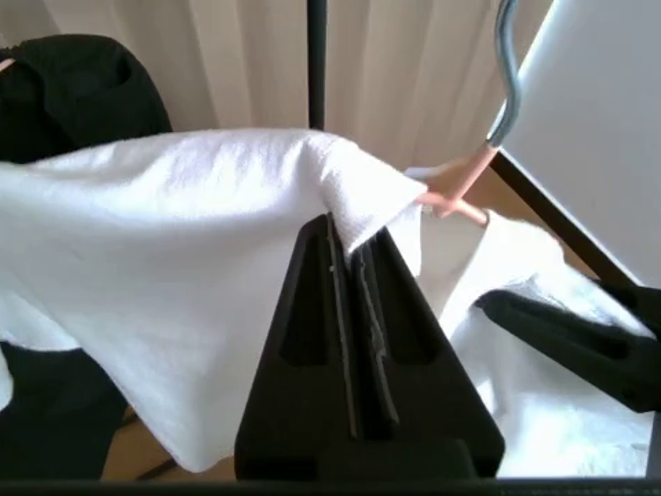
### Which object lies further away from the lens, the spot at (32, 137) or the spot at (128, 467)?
spot at (128, 467)

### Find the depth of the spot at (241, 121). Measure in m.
0.956

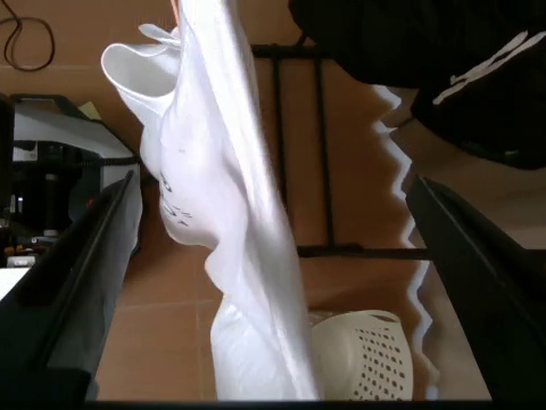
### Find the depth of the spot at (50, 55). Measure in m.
1.127

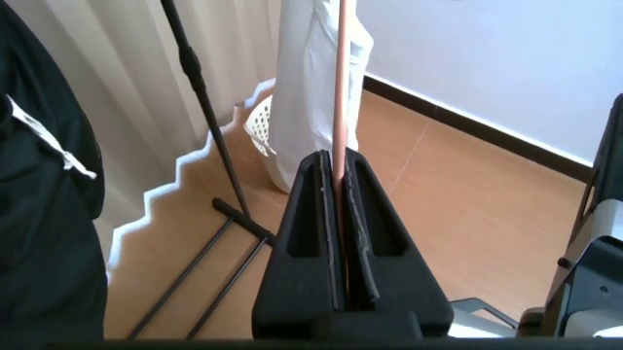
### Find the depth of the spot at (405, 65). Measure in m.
1.305

